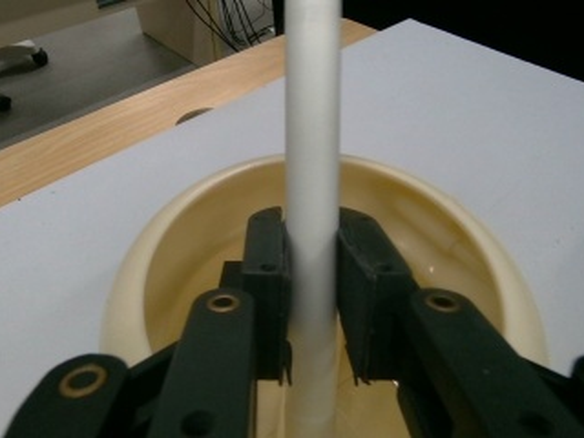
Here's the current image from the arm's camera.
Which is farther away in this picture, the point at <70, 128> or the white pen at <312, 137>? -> The point at <70, 128>.
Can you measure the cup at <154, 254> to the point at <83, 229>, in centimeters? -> Roughly 16.0 cm.
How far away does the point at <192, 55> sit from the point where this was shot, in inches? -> Roughly 64.7 in.
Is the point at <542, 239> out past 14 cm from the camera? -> Yes.
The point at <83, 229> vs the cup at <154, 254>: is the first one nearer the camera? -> No.
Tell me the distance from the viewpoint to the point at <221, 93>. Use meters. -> Roughly 0.364 m.
